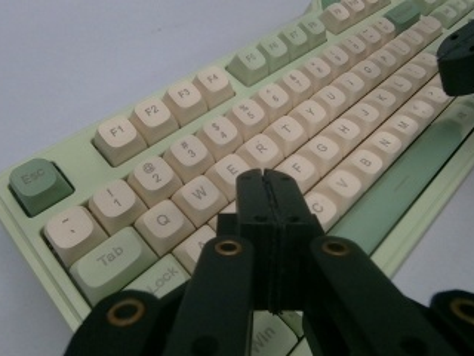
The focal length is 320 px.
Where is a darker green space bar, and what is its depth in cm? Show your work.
Position in the image: (365, 226)
Endpoints: (385, 172), (414, 199)
Apparent size = sqrt((414 - 385)**2 + (199 - 172)**2) = 40 px
Physical size ~ 1.7 cm
Distance from the camera = focal length * physical size / apparent size = 320 * 1.7 / 40 = 13.6 cm
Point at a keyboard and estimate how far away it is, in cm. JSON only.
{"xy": [323, 106], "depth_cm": 17.2}
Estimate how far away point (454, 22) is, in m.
0.241
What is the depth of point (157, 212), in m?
0.126
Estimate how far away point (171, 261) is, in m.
0.117
